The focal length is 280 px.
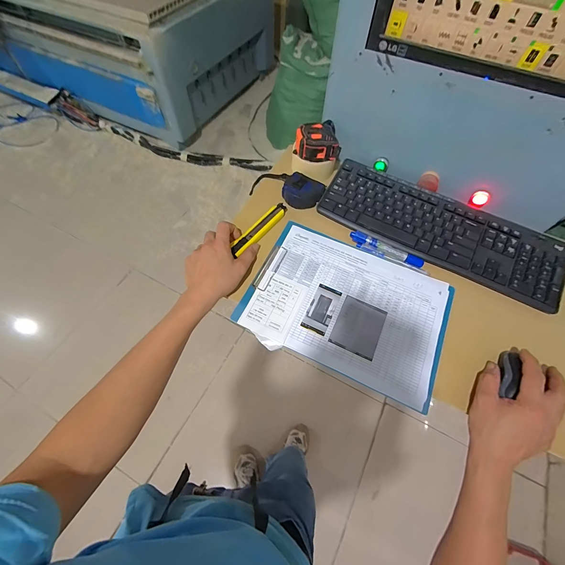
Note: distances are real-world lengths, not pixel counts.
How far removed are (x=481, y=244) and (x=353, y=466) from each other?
3.959 feet

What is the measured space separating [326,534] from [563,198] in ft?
4.63

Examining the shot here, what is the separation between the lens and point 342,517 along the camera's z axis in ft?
3.97

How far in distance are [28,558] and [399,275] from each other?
0.54m

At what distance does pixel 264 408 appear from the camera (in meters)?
1.43

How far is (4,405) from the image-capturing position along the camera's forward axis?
1473 millimetres

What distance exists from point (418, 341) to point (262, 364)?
1175 millimetres

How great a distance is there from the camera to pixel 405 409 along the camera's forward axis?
138.0cm

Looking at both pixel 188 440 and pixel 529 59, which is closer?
pixel 529 59

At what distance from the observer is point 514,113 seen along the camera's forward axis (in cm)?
43.2

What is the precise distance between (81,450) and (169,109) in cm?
234.9

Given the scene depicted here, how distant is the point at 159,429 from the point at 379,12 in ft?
5.23

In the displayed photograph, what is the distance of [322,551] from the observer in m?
1.15

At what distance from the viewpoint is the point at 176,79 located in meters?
1.95

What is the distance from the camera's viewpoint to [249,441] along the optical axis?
1361 mm

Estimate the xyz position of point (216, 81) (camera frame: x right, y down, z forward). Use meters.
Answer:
(-0.542, -1.659, 2.330)

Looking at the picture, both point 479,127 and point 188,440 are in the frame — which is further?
point 188,440

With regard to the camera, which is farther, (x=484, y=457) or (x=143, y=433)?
(x=143, y=433)

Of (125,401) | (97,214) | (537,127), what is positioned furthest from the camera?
(97,214)

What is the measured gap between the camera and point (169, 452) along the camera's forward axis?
1.31 m

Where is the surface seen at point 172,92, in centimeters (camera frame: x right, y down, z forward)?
(-77.6, -134.1, 198.9)

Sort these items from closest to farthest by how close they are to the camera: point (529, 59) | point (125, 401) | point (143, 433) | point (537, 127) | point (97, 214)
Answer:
point (125, 401)
point (529, 59)
point (537, 127)
point (143, 433)
point (97, 214)

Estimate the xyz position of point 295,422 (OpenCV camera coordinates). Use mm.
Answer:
(65, 693, 1400)
